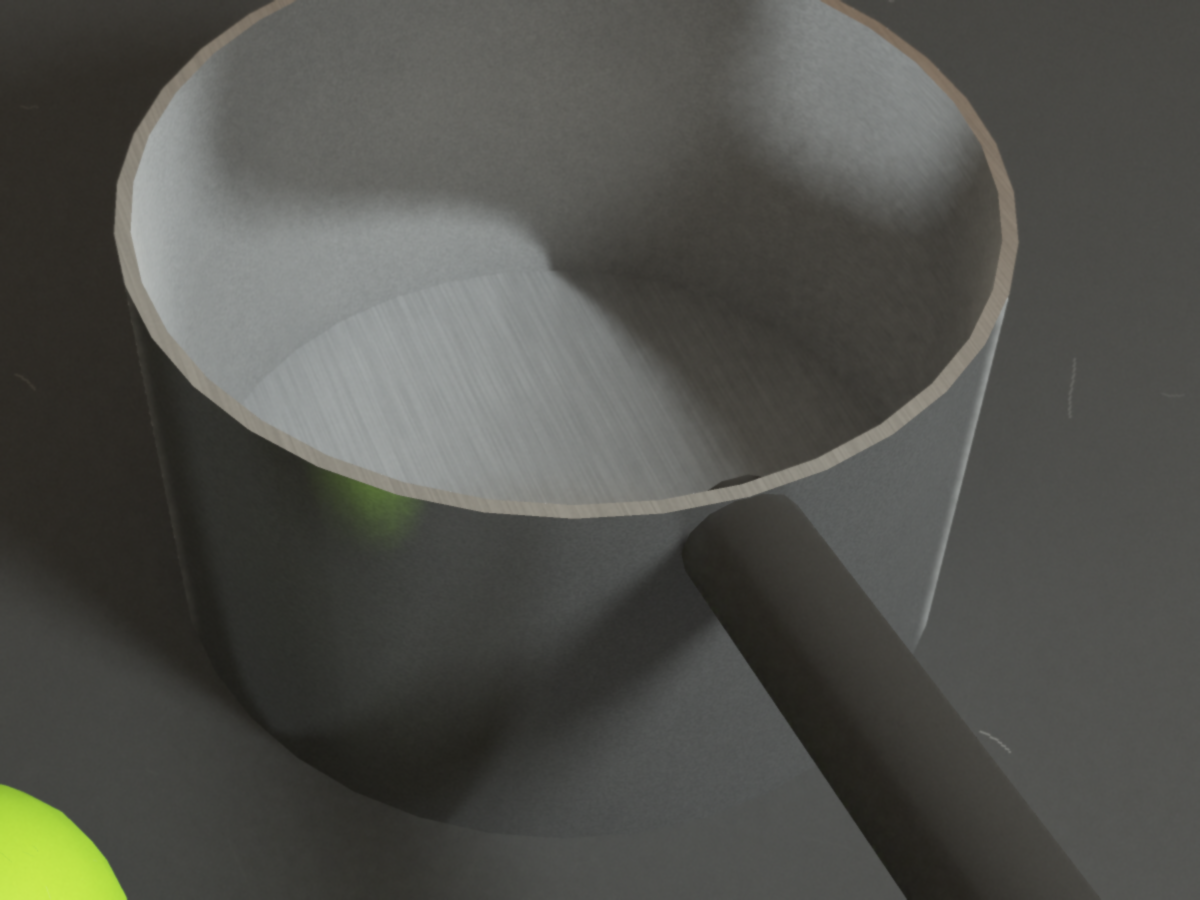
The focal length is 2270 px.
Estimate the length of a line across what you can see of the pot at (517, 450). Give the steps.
Physical span: about 15.4 cm
Opposite edges: (157, 450), (969, 450)
Apparent span = 969 - 157 = 812 px
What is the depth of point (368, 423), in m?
0.513
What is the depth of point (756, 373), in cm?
52.8
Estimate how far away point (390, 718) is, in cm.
42.3
